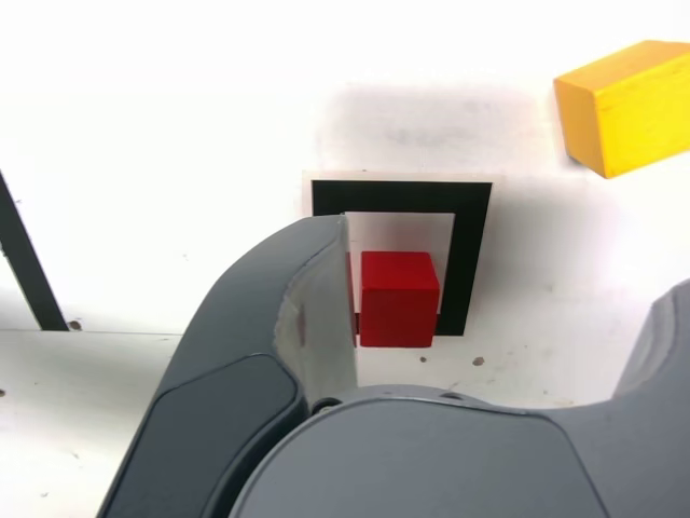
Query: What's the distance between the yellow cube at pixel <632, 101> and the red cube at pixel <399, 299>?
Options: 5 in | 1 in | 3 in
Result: 5 in
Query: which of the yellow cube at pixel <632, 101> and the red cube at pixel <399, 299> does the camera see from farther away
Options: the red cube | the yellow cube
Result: the red cube
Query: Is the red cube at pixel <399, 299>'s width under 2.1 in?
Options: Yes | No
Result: Yes
